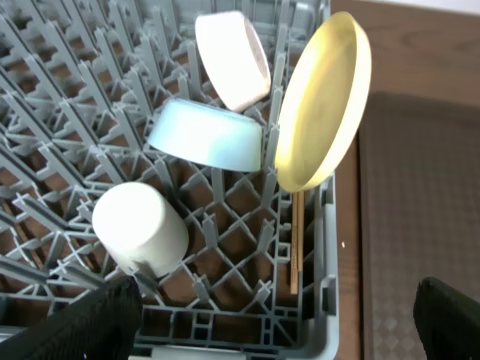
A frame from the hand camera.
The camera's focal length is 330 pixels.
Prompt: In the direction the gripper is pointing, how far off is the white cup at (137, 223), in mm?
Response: 148 millimetres

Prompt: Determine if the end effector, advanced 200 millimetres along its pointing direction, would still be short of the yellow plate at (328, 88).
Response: yes

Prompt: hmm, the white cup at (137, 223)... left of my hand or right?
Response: left

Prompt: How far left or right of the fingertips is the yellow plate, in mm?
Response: right by 59 millimetres

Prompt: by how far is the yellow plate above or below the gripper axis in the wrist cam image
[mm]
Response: up by 5 millimetres

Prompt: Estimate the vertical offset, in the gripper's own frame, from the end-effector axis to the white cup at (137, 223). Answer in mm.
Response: down by 74 millimetres

